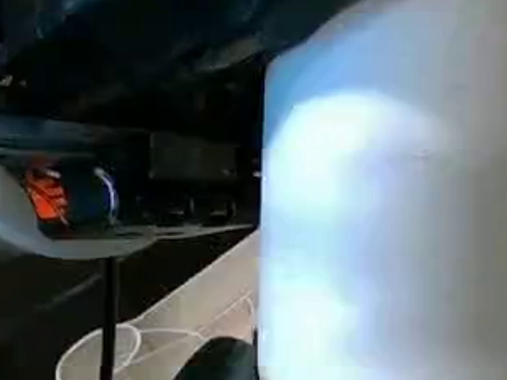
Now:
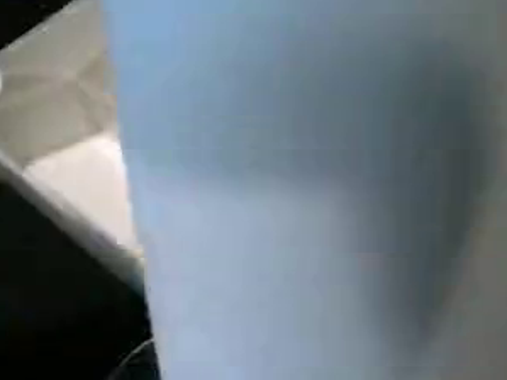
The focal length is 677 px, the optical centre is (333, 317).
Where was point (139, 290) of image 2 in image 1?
out of view
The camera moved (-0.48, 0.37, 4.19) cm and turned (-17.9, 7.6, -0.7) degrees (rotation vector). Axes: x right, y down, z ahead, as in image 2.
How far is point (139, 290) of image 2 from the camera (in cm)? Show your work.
Same point in image 1: out of view, so can't triangulate
Depth ~ 24.9 cm
